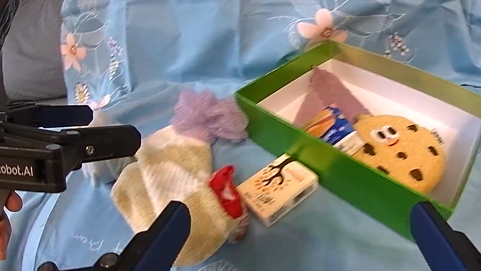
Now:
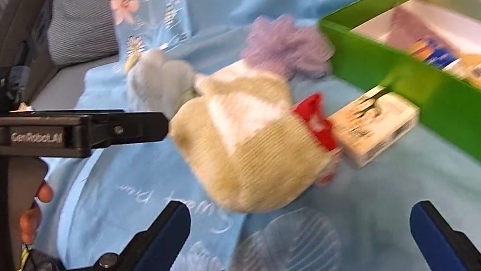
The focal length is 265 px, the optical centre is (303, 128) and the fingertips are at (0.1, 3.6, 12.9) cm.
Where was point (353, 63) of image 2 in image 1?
[265, 132]
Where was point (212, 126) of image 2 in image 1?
[146, 195]
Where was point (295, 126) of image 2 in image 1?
[208, 198]
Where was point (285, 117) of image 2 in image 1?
[201, 190]
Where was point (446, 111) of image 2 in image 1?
[342, 178]
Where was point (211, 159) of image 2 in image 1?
[146, 223]
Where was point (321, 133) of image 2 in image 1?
[231, 203]
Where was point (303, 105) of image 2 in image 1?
[217, 176]
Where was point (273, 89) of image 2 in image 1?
[196, 157]
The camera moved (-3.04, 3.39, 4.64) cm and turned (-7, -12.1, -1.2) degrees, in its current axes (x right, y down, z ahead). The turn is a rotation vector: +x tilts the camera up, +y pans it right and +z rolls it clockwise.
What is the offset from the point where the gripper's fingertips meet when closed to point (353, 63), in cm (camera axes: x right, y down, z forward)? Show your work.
Same point in image 1: (265, 132)
Lens distortion: too large to triangulate
Estimated depth ≈ 26.3 cm
Right of the camera ≈ 5.2 cm
Down from the camera ≈ -6.6 cm
From the fingertips = (right, down, depth) - fingertips = (5.2, -6.6, 26.3) - (0.1, 3.6, 12.9) = (5.1, -10.2, 13.4) cm
Between the fingers? no
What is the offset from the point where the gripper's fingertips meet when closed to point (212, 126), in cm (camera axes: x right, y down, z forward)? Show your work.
Same point in image 1: (146, 195)
Lens distortion: too large to triangulate
Estimated depth ≈ 19.8 cm
Right of the camera ≈ -7.0 cm
Down from the camera ≈ -0.1 cm
From the fingertips = (right, down, depth) - fingertips = (-7.0, -0.1, 19.8) - (0.1, 3.6, 12.9) = (-7.1, -3.7, 6.9) cm
Between the fingers? no
